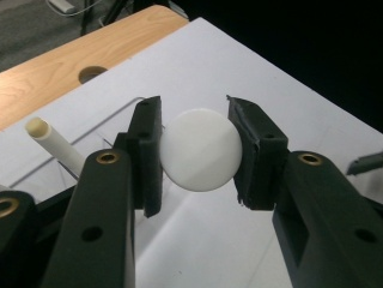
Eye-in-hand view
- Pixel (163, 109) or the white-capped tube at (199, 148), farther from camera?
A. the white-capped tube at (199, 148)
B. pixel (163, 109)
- B.
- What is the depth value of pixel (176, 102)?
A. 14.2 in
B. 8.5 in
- A.
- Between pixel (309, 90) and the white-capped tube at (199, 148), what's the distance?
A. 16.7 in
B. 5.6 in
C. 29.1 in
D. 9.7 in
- A.
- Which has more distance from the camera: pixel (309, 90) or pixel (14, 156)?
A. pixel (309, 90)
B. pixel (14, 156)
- A.
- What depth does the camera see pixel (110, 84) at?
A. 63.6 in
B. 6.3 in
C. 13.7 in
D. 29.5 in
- C.
